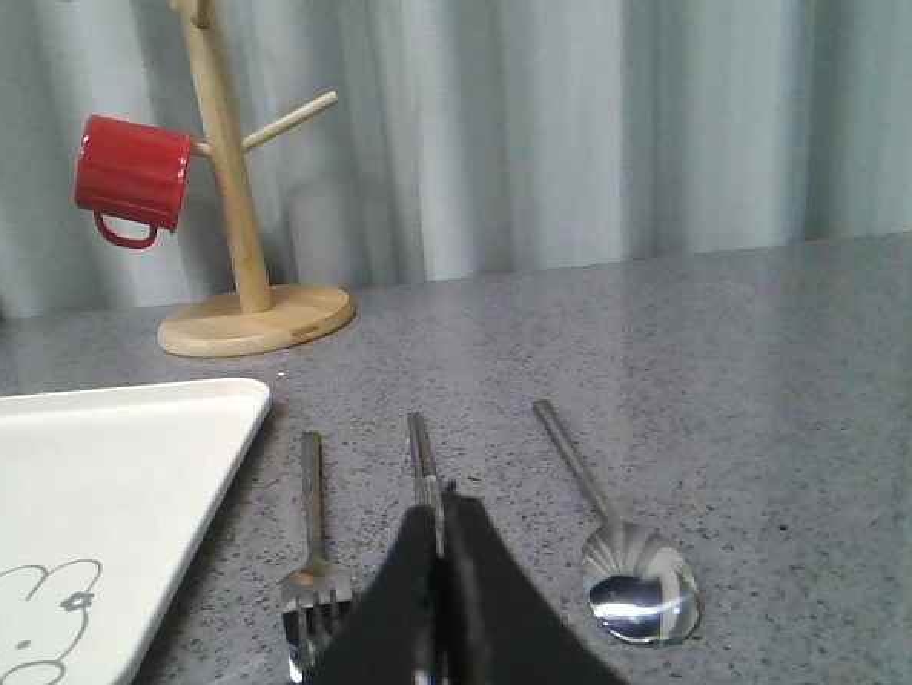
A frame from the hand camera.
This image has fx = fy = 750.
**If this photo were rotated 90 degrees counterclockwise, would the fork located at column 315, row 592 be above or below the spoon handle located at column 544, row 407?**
below

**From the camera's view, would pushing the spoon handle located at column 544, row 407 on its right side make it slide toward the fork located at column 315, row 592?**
yes

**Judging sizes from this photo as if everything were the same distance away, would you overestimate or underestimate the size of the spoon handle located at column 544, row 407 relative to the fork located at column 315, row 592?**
underestimate

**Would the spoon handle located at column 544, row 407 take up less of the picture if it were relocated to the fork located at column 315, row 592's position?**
no

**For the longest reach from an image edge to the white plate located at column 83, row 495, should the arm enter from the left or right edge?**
right

